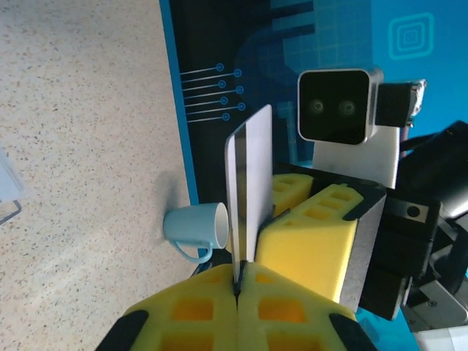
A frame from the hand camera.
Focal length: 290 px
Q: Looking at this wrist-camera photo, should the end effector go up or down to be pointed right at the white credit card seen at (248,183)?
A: up
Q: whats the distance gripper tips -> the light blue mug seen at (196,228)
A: 408mm
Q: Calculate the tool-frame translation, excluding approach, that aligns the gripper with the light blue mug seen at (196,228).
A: left: 72mm, down: 233mm
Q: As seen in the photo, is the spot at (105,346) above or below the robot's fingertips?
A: below
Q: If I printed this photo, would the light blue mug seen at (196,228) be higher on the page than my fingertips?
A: yes
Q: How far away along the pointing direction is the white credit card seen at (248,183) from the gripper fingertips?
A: 7mm
